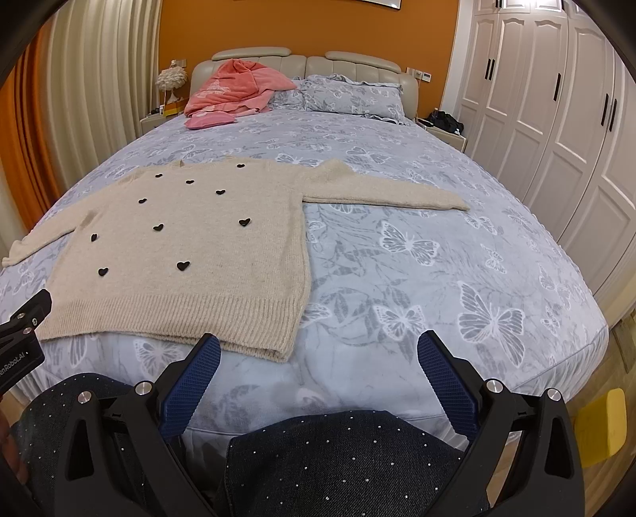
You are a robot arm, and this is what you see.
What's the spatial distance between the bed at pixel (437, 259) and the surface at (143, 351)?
44.5 cm
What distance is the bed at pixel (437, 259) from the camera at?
38.3 cm
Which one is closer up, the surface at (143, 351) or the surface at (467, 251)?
the surface at (143, 351)
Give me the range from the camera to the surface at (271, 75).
123.2 cm
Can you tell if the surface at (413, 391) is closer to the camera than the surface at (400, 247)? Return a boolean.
true
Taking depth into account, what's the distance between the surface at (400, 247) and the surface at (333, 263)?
12.7 cm
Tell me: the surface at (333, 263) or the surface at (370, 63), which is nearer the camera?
the surface at (333, 263)
